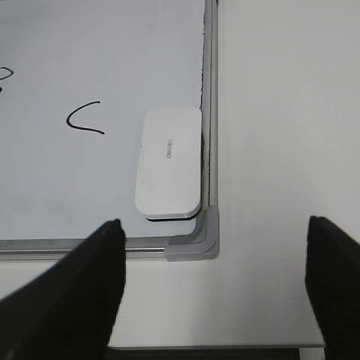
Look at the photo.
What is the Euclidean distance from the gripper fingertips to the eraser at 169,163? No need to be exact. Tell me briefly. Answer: Something like 0.24 metres.
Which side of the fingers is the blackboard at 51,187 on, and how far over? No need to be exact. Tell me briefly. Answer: Something like 0.17 metres to the left.
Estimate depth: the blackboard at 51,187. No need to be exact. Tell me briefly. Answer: Looks like 0.39 metres.
